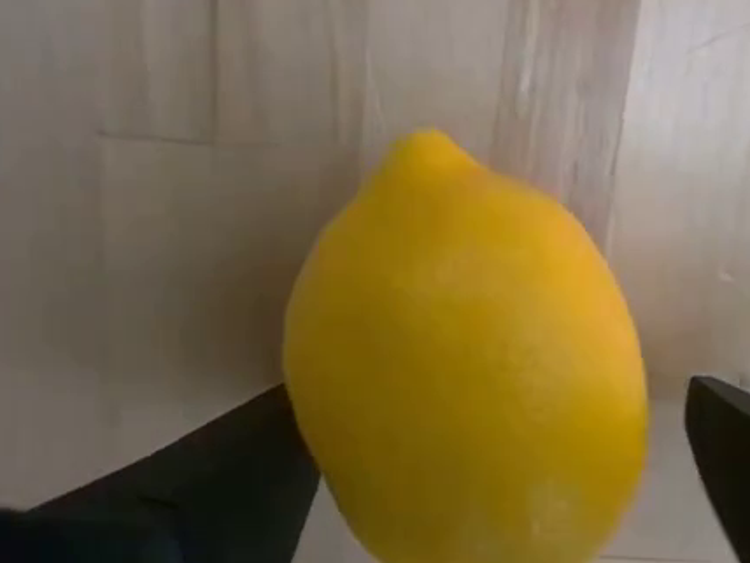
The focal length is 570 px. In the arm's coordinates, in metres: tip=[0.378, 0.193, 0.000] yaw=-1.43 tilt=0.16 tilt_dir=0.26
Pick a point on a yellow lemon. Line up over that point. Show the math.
Yellow lemon: pixel (465, 374)
Where the gripper would land: (517, 393)
Gap right in the picture ≈ -0.009 m
Gap up in the picture ≈ 0.019 m
Picture right, in the arm's axes = (cos(yaw), sin(yaw)) = (cos(-1.43), sin(-1.43)) = (0.140, -0.990)
Picture up, in the arm's axes = (-sin(yaw), cos(yaw)) = (0.990, 0.140)
Move = gap right × picture right + gap up × picture up = -0.009 × (0.140, -0.990) + 0.019 × (0.990, 0.140) = (0.018, 0.012) m
Target = tip + move = (0.378, 0.193) + (0.018, 0.012) = (0.396, 0.205) m
Distance to move = √(0.018² + 0.012²) = 0.022 m
Lined up already (within 0.02 m)? 0.022 ≥ 0.02, so no
